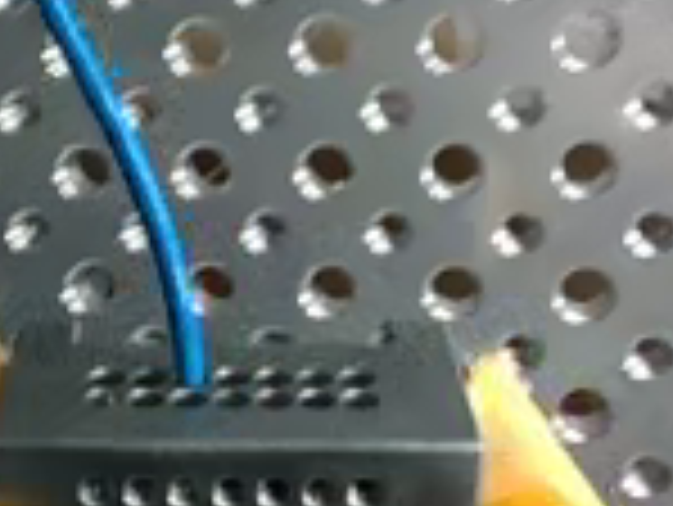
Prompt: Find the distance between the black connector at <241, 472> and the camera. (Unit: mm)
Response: 112 mm

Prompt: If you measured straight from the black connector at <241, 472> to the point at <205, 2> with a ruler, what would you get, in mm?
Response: 117 mm

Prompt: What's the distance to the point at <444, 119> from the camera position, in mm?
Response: 215 mm

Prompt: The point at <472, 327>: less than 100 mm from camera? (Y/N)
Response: N

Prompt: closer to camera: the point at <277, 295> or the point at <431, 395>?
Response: The point at <431, 395>

